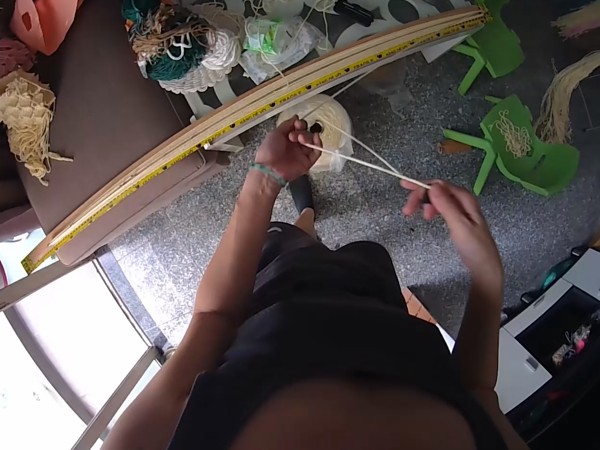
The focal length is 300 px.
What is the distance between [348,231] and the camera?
1.223 m

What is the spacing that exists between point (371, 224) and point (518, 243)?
87.8 centimetres

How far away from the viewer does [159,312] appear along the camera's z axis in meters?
1.249

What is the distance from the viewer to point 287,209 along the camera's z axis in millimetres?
1200

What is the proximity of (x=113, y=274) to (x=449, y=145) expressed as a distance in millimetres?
1674

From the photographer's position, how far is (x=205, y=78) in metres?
0.684

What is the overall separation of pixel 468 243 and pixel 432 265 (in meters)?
1.106

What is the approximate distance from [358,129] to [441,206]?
0.936m

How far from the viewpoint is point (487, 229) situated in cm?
26.6

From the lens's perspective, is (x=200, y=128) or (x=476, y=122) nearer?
(x=200, y=128)

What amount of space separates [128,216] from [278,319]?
754 millimetres

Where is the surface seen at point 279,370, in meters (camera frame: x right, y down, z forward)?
(-0.013, 0.109, 0.202)

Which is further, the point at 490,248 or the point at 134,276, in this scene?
the point at 134,276

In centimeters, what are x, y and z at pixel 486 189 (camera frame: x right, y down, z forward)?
(89.2, -16.6, 119.5)

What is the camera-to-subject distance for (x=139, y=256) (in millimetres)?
1212

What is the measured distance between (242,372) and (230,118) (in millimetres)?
639

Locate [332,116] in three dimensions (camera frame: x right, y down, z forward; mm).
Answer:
(121, -377, 980)

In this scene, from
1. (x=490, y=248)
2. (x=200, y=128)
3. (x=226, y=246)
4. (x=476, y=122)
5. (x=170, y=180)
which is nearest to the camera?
(x=490, y=248)

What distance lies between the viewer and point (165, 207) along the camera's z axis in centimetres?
118.0

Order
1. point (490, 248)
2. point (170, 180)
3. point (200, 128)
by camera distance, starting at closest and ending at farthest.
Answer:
1. point (490, 248)
2. point (200, 128)
3. point (170, 180)

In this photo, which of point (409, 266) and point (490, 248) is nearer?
point (490, 248)

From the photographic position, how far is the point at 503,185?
1170 millimetres

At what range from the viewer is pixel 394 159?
116.8cm
